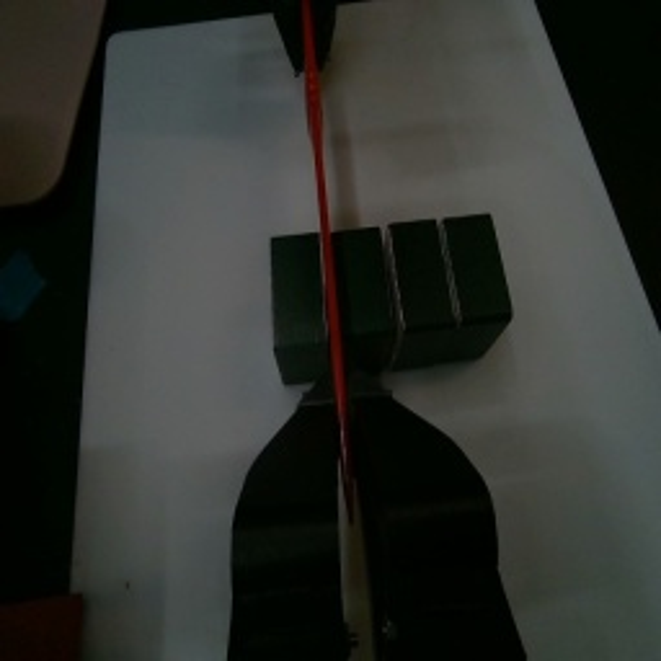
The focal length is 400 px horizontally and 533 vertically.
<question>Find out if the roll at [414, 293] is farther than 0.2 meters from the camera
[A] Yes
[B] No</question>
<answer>[B]</answer>
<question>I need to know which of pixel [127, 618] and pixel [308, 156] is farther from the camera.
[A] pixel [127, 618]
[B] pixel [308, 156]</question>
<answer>[B]</answer>
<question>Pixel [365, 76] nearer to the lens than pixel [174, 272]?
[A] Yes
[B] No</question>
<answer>[B]</answer>
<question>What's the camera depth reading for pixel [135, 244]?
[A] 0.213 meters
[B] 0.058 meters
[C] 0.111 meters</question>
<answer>[A]</answer>
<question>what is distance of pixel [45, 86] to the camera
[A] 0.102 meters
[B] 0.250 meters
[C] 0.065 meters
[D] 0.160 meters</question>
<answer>[B]</answer>
